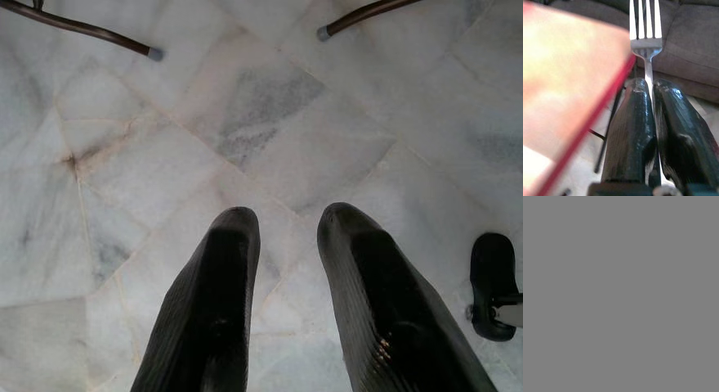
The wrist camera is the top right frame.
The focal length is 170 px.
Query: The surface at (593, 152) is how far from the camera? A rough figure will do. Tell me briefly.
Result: Roughly 974 millimetres.
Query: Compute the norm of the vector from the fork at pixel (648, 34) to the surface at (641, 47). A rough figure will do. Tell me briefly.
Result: Around 11 millimetres.
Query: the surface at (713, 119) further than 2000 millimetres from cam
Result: No
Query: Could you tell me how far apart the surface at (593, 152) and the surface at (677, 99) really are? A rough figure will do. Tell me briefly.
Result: About 982 millimetres, straight-line.
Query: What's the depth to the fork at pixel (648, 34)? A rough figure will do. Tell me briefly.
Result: That's 120 millimetres.
